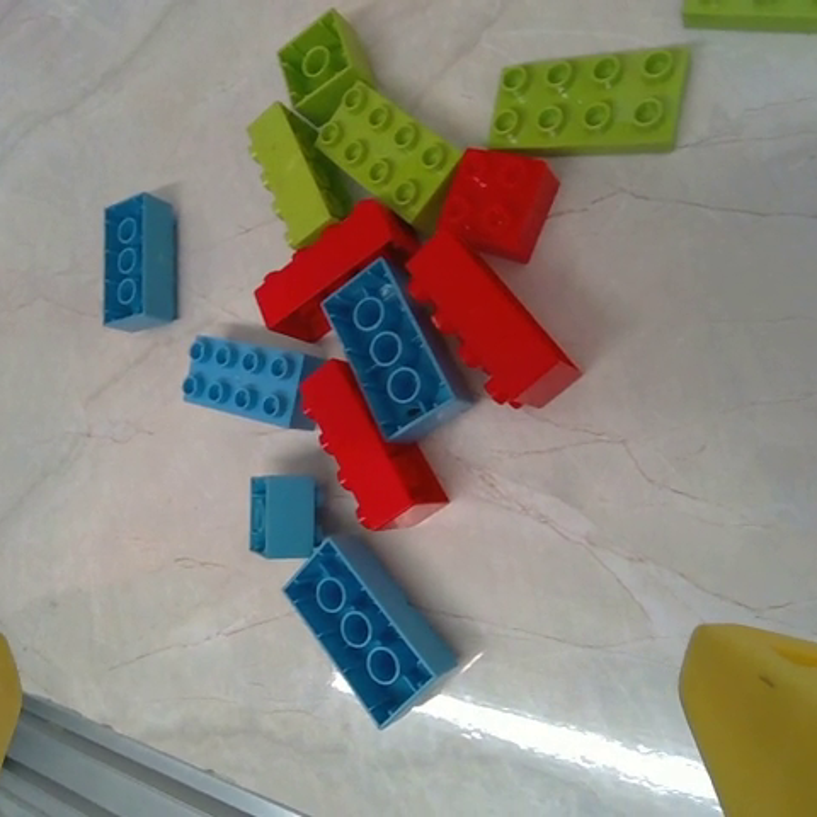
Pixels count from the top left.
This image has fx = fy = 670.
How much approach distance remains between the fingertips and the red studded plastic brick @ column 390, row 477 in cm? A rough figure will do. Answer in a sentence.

The forward offset of the red studded plastic brick @ column 390, row 477 from the gripper's fingertips along the approach axis is 13 cm.

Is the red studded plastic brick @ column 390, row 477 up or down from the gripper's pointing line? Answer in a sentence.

To aim directly at the red studded plastic brick @ column 390, row 477, the end effector must shift, in its own frame, down.

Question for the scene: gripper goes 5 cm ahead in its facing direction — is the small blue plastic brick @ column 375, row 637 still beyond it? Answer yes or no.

Yes.

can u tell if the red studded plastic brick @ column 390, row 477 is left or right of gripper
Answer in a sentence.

To line up with the red studded plastic brick @ column 390, row 477, the gripper must shift right.

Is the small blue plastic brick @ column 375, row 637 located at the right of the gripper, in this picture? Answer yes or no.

Yes.

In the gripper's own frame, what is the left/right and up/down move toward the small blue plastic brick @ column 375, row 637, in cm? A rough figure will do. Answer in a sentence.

To center the small blue plastic brick @ column 375, row 637 on the tool axis, the gripper moves 1 cm to the right and 11 cm down.

